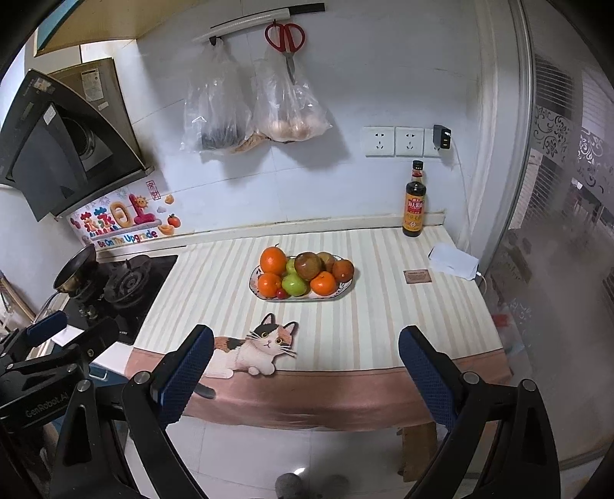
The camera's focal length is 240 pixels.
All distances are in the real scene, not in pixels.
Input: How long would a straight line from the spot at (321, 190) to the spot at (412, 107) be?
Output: about 38.3 centimeters
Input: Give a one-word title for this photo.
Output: Kitchen
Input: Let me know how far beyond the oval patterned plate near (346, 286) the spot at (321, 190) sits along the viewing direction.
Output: about 13.3 centimeters
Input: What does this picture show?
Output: A robot gripper faces a kitchen counter with a striped cover, a plate of fruit, a dark bottle and a gas stove, with plastic bags hanging on the wall above.
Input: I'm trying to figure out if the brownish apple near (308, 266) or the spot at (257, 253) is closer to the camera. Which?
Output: the brownish apple near (308, 266)
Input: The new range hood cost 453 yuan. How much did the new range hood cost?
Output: The new range hood cost 453 yuan.
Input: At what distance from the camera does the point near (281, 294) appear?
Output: about 58.3 centimeters
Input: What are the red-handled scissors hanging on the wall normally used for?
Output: They are normally used for cutting things.
